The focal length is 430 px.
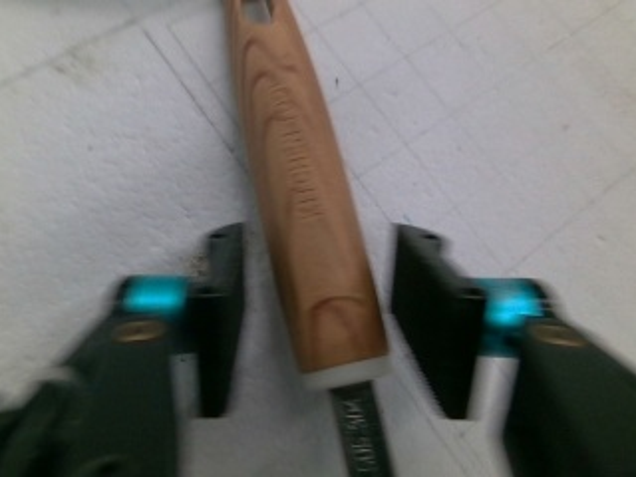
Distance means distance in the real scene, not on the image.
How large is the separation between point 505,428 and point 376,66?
0.351 feet

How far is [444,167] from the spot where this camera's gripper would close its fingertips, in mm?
51

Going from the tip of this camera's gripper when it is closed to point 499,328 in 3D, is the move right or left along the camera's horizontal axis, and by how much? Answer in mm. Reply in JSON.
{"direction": "right", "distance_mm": 31}

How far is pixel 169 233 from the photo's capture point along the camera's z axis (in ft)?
0.364

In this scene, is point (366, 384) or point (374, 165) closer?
point (366, 384)

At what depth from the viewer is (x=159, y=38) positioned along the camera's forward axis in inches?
4.87

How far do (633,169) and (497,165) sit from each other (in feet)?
0.153

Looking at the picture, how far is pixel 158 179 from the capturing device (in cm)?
11.4

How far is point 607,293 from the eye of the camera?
0.134 metres

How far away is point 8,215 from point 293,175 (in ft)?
0.242

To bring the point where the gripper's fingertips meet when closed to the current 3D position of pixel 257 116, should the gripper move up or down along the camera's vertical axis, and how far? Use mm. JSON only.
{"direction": "up", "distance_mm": 40}

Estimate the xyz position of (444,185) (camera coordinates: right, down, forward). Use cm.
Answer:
(3.7, -1.6, 13.1)

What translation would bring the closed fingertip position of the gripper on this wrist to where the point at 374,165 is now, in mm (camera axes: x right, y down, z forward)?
(17, -29, 14)

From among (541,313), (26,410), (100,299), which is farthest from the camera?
(100,299)

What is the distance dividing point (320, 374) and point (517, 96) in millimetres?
114

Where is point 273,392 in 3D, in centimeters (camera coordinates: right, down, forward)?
(-1.1, 3.9, 10.7)

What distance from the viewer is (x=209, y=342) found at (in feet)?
0.240

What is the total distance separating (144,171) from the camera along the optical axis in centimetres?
11.3

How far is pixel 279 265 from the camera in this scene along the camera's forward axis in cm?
8.9

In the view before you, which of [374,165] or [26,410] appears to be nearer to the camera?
[26,410]

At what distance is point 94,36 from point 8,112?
3.3 centimetres

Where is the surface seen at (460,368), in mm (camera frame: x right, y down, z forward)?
(24, 23, 77)

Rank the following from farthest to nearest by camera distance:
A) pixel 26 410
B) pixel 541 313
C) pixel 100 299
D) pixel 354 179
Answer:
1. pixel 354 179
2. pixel 100 299
3. pixel 541 313
4. pixel 26 410

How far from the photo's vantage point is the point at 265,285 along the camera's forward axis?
11.3 centimetres

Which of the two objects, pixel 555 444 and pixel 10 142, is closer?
pixel 555 444

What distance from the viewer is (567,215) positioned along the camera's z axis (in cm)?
13.7

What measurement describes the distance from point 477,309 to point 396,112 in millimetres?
79
